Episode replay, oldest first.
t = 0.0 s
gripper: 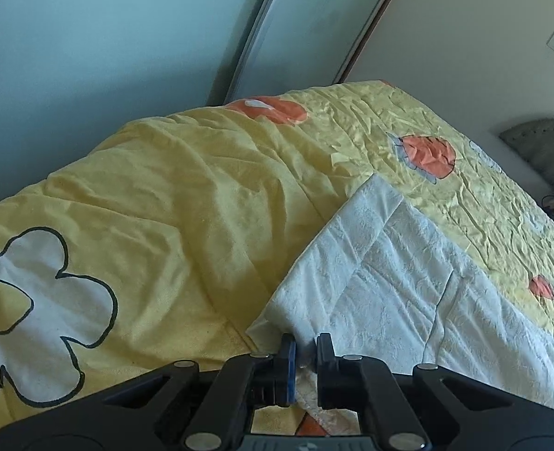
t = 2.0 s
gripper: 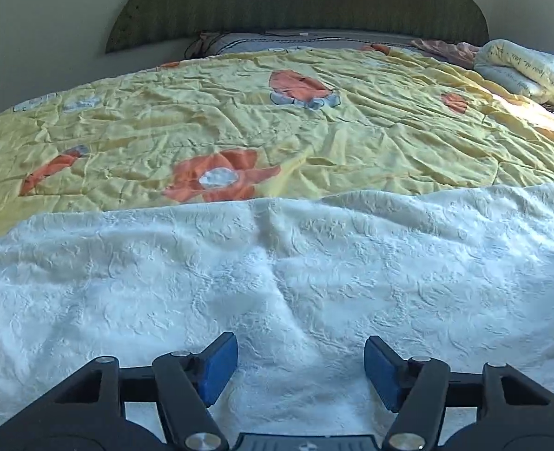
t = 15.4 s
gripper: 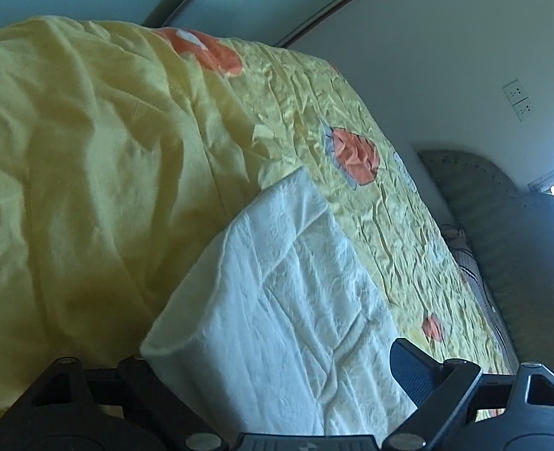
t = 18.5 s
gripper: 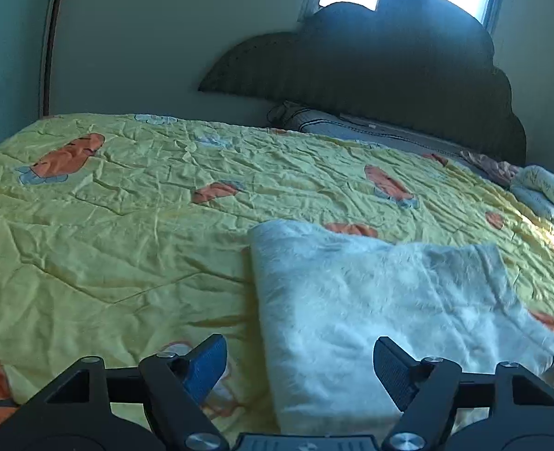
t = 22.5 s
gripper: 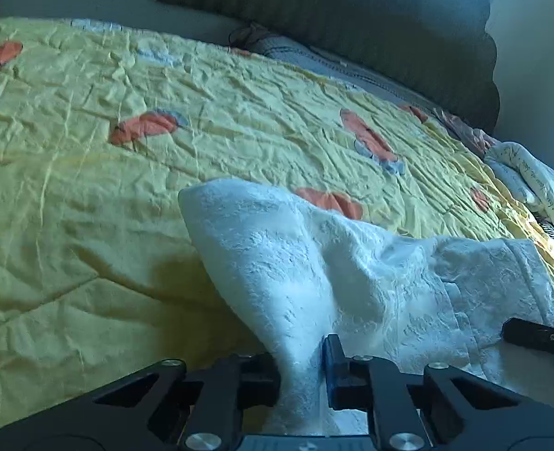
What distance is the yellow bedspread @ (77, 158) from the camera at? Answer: 9.2in, roughly.
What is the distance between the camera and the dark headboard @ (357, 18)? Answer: It's about 51.3in away.
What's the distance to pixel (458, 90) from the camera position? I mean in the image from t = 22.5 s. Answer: 66.6in.
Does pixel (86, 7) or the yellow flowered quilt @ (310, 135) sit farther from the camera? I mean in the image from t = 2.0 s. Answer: Pixel (86, 7) is more distant.
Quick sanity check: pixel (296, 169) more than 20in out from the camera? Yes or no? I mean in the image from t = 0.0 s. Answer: no
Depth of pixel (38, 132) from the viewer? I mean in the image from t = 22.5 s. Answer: It's 9.2in away.
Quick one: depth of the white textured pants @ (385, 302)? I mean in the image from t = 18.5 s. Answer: Depth: 11.1in.
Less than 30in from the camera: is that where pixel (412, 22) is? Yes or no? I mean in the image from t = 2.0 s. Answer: no
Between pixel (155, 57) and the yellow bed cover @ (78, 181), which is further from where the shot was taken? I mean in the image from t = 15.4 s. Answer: Pixel (155, 57), I'd say.
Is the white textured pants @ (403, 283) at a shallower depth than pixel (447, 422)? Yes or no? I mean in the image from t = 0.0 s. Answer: no
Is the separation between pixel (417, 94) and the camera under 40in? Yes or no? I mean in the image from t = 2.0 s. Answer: yes
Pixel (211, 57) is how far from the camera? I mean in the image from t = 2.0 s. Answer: Depth: 27.2in.
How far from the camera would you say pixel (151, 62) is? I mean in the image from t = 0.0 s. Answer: It's 26.0in away.
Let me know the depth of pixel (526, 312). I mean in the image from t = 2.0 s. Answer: Depth: 6.3in.
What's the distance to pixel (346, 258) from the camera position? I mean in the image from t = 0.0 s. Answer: 8.4in from the camera.
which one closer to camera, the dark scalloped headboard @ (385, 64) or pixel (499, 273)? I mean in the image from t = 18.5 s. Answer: Pixel (499, 273) is nearer the lens.
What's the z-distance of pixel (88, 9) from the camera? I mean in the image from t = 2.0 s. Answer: I'd estimate 39.8in.
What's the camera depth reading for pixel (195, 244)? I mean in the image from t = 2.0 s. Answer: Approximately 8.0in.
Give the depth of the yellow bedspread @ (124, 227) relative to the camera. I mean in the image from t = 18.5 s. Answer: Somewhere near 13.7in.
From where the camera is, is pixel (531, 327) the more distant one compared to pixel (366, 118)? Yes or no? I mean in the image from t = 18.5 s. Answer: no
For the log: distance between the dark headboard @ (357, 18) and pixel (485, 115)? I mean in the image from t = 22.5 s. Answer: 45.9in
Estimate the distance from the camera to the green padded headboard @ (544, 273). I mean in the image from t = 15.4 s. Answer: Roughly 51.4in.
